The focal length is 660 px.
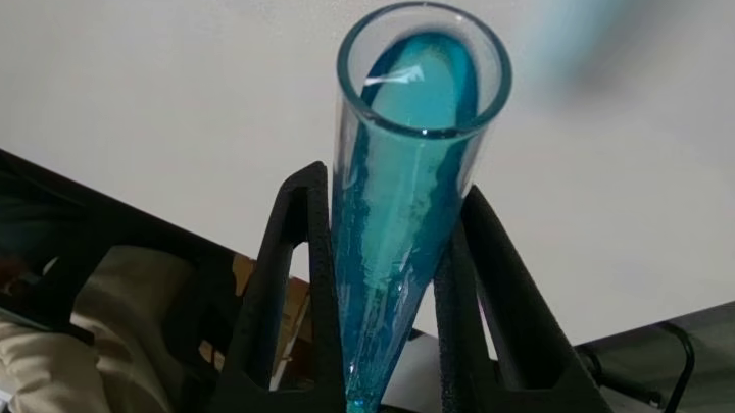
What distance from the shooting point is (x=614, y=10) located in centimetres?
20.1

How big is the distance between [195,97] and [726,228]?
24.2cm

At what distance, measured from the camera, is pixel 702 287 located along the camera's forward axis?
1.059ft

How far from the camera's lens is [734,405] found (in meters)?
2.269

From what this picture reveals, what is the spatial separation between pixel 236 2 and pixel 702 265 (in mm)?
234

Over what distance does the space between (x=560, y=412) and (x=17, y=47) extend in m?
0.345

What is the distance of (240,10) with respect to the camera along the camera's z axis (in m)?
0.253

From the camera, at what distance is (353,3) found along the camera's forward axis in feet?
0.759

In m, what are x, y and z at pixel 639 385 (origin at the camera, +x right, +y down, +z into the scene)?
(0.954, 0.633, 2.375)

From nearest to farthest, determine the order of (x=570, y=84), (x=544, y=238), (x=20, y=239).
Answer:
(x=570, y=84)
(x=544, y=238)
(x=20, y=239)

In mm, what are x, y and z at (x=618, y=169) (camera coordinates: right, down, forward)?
(97, -14, 264)

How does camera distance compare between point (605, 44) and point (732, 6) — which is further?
point (605, 44)

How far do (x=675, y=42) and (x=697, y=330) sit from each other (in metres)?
1.898

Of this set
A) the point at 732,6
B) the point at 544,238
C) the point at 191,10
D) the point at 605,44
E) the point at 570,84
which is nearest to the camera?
the point at 732,6

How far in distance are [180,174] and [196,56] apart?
0.134 meters

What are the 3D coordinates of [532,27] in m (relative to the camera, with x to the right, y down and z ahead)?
(0.053, -0.058, 0.216)

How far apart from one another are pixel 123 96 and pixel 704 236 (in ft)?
0.937

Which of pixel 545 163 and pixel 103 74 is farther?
pixel 103 74

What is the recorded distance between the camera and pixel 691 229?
284mm

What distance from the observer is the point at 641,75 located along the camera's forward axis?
0.219 m

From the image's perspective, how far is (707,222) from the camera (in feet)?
0.906

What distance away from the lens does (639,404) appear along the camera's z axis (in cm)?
239.2

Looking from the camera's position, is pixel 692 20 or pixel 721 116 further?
pixel 721 116
